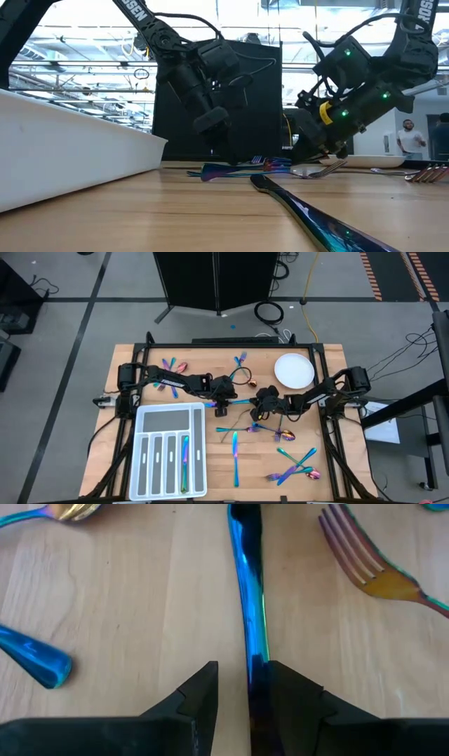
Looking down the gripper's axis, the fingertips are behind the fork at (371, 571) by 0.6 inches.
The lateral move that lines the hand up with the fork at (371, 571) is 2.4 inches right.
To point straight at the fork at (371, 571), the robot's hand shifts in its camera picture up.
